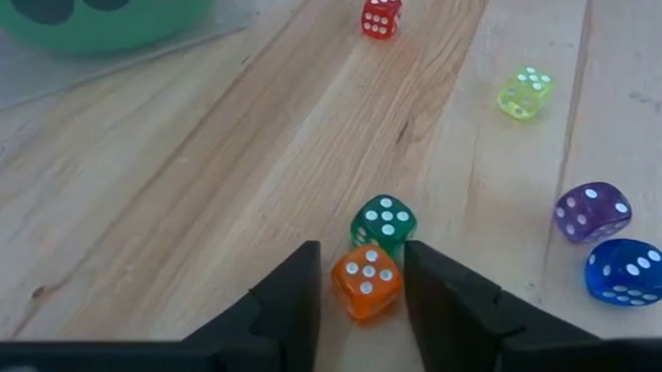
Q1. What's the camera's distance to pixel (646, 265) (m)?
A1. About 0.099m

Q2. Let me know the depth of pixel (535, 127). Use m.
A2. About 0.143m

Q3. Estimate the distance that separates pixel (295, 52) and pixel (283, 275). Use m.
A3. About 0.109m

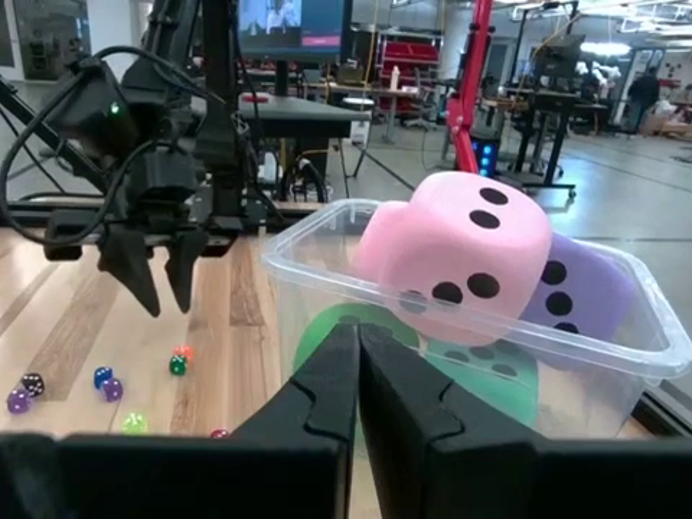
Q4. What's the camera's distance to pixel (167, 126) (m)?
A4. About 0.439m

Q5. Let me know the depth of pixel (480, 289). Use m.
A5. About 0.260m

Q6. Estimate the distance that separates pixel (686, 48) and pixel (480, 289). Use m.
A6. About 6.572m

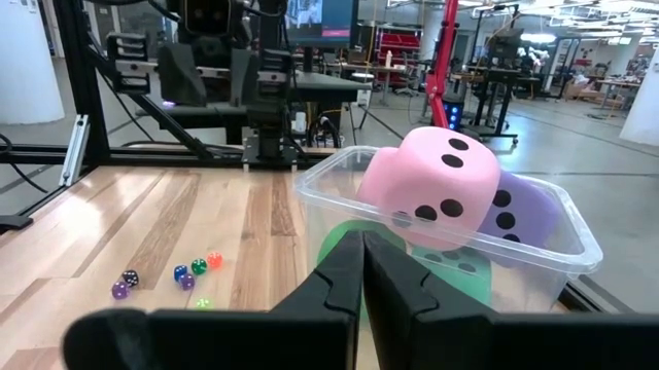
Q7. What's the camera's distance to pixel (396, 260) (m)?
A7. About 0.081m

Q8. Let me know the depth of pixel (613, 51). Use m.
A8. About 5.038m

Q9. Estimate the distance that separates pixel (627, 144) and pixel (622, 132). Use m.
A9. About 0.219m

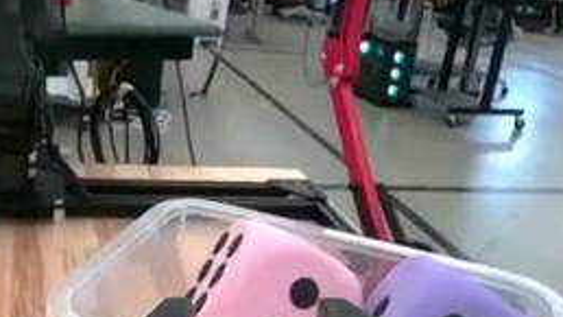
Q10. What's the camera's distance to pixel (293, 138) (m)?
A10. About 3.905m

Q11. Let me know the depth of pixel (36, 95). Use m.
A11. About 0.717m

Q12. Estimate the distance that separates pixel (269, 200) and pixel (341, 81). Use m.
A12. About 0.260m

